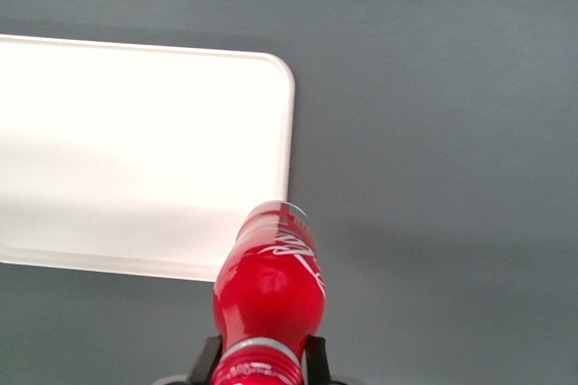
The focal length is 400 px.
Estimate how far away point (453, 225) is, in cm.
47.5
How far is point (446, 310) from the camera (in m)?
0.508
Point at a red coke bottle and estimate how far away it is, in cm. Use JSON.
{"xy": [270, 292], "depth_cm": 15.9}
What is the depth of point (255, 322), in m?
0.144
